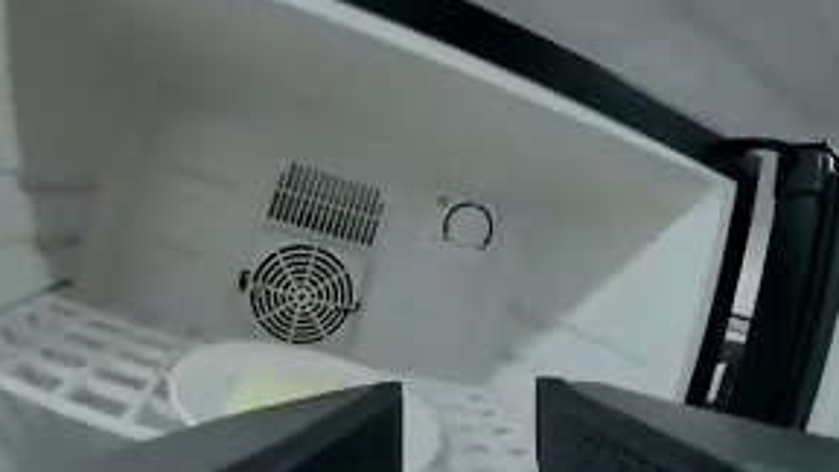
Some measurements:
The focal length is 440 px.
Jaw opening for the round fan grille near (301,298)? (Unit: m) 0.081
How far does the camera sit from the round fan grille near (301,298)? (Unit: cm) 32.7
